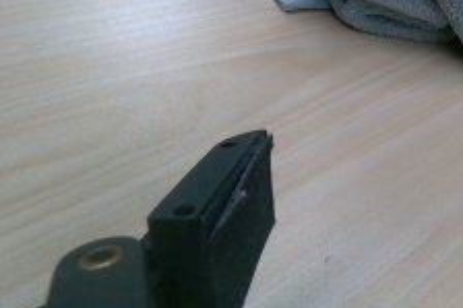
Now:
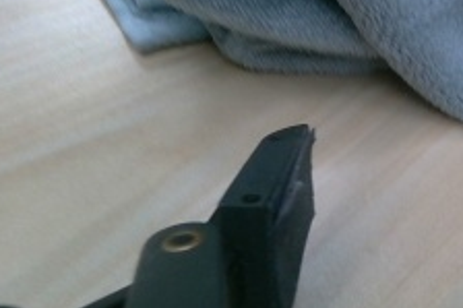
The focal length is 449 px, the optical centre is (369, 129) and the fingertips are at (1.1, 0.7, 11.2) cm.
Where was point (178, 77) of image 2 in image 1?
[310, 28]
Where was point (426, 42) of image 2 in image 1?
out of view
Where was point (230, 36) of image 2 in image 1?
[348, 3]
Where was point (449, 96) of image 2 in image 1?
out of view
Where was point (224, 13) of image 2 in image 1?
out of view
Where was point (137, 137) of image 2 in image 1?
[286, 56]
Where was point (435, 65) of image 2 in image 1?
out of view
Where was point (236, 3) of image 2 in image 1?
out of view
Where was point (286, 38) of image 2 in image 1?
[388, 1]
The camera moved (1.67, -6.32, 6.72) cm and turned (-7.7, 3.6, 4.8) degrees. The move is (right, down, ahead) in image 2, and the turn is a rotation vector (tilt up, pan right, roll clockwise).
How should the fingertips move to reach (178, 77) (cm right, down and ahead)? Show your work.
Same point in image 1: (310, 28)
Lens distortion: small
Without the rotation = (310, 28) rotated by (7.7, -3.6, -4.8) degrees = (267, -32)
Disparity in y = -32 - 77 = -109 px
Pixels from centre = -32 - 129 = -161 px
Depth = (focal length * move down - pixels from centre * move ahead) / disparity = (449 * (-6.32) - (-161) * 6.72) / (-109) = (-2837.68 - (-1081.92)) / (-109) = -1755.76 / (-109) = 16.1 cm
Right of the camera = (x - centre x) * depth / focal length = (178 - 369) * 16.1 / 449 = -6.8 cm
Down from the camera = (y - centre y) * depth / focal length = (77 - 129) * 16.1 / 449 = -1.9 cm
From the fingertips = (right, down, depth) - fingertips = (-6.8, -1.9, 16.1) - (1.1, 0.7, 11.2) = (-7.9, -2.6, 4.9) cm
Between the fingers? no
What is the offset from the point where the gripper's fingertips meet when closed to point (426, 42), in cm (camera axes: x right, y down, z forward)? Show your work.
Same point in image 1: out of view, so can't triangulate
Depth by eye: about 14.9 cm
Right of the camera = (x - centre x) * depth / focal length = (426 - 369) * 14.9 / 449 = 1.9 cm
Down from the camera = (y - centre y) * depth / focal length = (42 - 129) * 14.9 / 449 = -2.9 cm
From the fingertips = (right, down, depth) - fingertips = (1.9, -2.9, 14.9) - (1.1, 0.7, 11.2) = (0.8, -3.6, 3.7) cm
Between the fingers? no
